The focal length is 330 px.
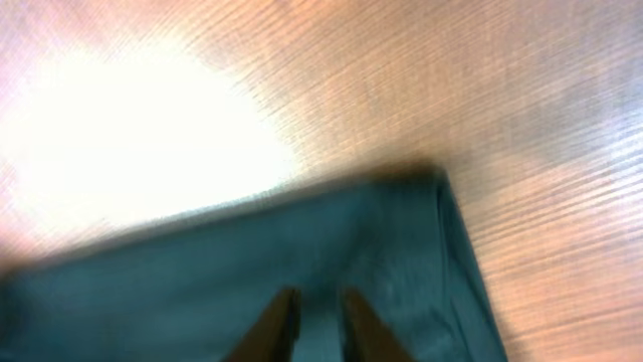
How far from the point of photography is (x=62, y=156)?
0.224 metres

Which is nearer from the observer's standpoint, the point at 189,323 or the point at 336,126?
the point at 336,126

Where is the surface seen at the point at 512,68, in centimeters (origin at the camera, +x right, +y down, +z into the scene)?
(8.3, -4.7, 13.8)

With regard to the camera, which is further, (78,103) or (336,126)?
(78,103)

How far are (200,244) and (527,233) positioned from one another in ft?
0.632

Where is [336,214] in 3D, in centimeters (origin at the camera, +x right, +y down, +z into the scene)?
(1.0, 1.9, 18.3)

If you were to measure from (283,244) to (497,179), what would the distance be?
0.122m

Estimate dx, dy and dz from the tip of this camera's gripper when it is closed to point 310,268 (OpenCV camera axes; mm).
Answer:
(-4, 19, 104)

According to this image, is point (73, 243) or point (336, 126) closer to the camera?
point (336, 126)

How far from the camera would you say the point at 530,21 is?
13.0cm

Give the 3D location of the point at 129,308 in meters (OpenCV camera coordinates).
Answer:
(-0.151, 0.103, 0.259)

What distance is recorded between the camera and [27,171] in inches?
9.40

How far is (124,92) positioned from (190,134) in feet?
0.156

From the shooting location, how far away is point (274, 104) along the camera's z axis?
0.560ft

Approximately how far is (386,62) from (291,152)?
0.218 feet

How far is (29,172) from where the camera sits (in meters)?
0.239

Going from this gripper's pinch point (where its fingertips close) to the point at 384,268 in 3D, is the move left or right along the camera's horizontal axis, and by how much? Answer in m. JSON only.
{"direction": "right", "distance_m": 0.037}

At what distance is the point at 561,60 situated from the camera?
13.2 centimetres

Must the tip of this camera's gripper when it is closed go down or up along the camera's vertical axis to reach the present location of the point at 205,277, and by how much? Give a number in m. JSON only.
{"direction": "down", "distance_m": 0.032}

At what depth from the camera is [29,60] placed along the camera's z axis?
0.663 feet

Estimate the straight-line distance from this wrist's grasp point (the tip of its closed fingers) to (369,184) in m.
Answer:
0.089

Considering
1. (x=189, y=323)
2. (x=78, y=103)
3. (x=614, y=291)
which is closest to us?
(x=614, y=291)

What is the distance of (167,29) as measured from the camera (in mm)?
171

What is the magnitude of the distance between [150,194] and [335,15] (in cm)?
16.1

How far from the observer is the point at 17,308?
306mm

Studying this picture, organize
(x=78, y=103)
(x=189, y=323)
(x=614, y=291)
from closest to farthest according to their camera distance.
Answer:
(x=614, y=291)
(x=78, y=103)
(x=189, y=323)

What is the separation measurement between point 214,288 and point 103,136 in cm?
12.4
